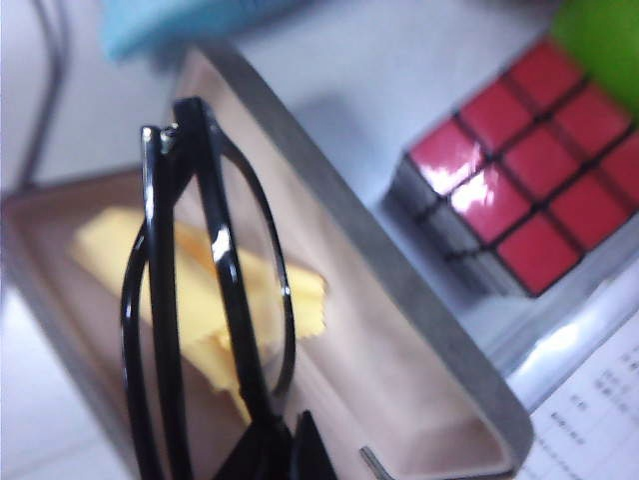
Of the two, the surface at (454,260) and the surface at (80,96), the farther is the surface at (80,96).
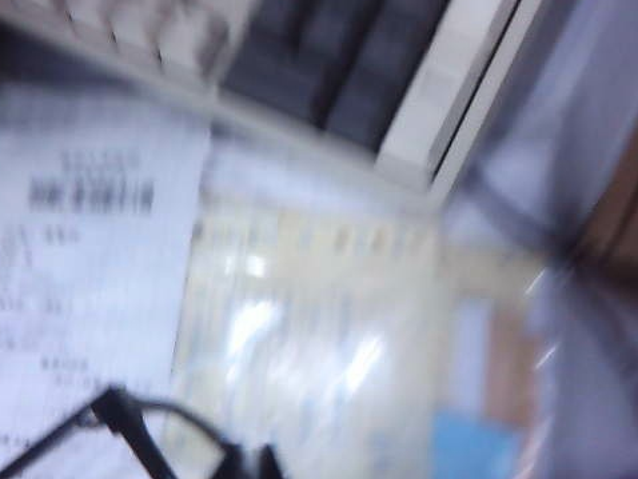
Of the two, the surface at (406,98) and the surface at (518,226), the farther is the surface at (518,226).
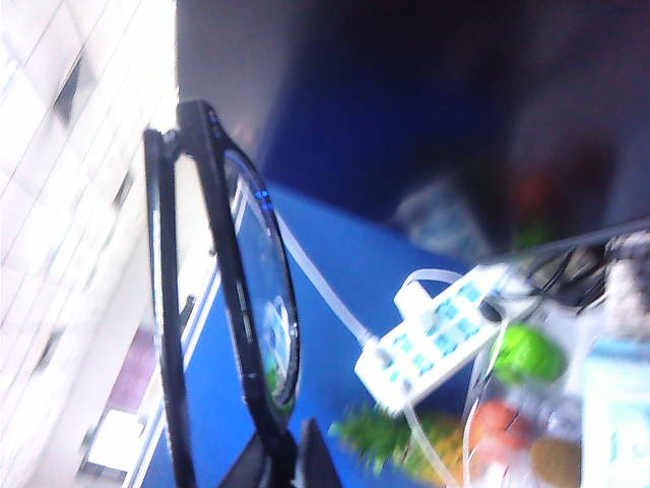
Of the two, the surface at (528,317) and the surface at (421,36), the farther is the surface at (528,317).
